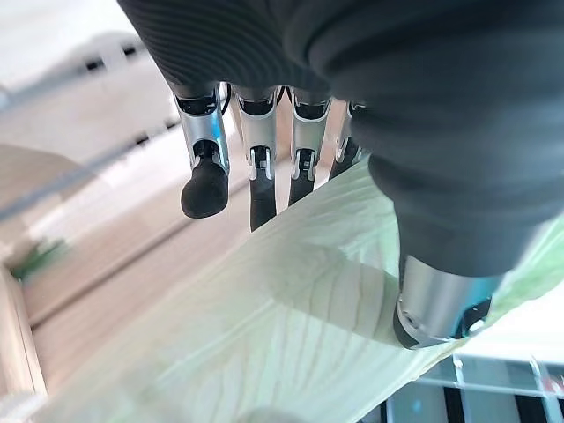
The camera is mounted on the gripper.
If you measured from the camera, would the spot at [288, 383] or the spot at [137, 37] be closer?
the spot at [288, 383]
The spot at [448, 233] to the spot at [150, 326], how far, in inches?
5.0 inches
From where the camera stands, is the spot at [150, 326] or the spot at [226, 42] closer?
the spot at [226, 42]
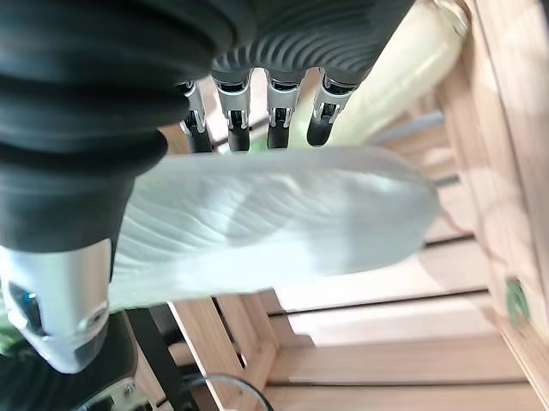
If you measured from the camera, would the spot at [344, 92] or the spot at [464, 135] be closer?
the spot at [344, 92]
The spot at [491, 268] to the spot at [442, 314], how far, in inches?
4.0 inches
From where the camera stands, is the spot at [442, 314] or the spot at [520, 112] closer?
the spot at [520, 112]
